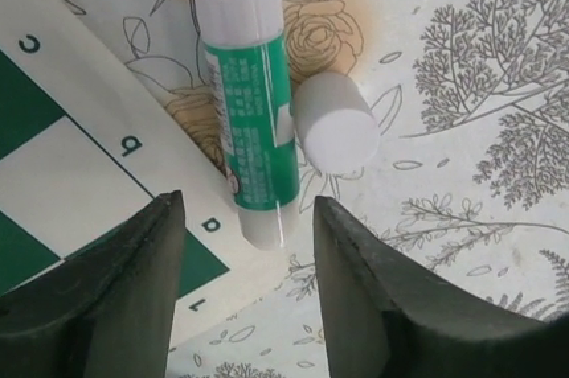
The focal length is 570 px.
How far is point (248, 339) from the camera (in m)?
0.207
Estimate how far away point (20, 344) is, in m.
0.046
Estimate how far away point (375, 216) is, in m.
0.182
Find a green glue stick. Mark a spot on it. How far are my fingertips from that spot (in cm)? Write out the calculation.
Where the fingertips would meet: at (244, 206), depth ≈ 14.9 cm
Green glue stick: at (240, 16), depth ≈ 12.1 cm
Forward = object depth - fingertip depth = 12.1 - 14.9 = -2.8 cm
Right of the fingertips ≈ -0.1 cm
Down from the fingertips ≈ -4.4 cm
Distance = sqrt(forward^2 + right^2 + down^2) = sqrt((-2.8)^2 + (-0.1)^2 + (-4.4)^2) = 5.2 cm
